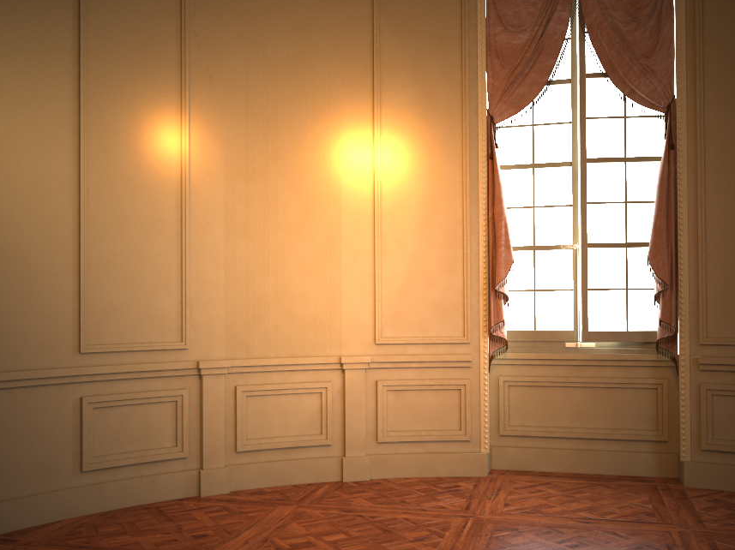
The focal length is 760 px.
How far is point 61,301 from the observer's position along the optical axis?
4.50 meters

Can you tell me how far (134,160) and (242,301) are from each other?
1.16 meters

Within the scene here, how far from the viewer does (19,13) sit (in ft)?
14.4

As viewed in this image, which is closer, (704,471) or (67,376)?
(67,376)

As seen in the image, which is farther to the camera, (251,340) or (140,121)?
(251,340)

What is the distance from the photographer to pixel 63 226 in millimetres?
4533

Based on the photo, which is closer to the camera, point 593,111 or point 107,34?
point 107,34

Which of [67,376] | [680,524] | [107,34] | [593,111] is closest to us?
[680,524]

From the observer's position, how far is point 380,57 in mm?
5595

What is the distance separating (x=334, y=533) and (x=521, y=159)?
10.3 ft

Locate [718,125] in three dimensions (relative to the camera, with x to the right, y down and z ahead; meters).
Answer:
(2.36, -1.01, 5.12)

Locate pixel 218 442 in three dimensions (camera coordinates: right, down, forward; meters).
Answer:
(-0.99, 1.12, 5.04)

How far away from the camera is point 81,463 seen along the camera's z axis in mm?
4541

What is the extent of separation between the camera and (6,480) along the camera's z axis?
4.22 meters

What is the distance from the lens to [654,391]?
546cm

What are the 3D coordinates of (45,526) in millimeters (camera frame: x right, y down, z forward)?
(-1826, 1429, 4293)

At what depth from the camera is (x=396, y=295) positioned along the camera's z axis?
5.53 metres

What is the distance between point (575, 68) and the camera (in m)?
5.69

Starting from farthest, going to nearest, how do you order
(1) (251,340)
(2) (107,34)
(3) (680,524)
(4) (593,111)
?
(4) (593,111), (1) (251,340), (2) (107,34), (3) (680,524)

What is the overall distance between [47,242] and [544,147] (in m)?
3.53

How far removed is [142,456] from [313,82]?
2.81m

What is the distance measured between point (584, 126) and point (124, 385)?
12.0 ft

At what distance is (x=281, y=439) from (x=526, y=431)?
72.2 inches
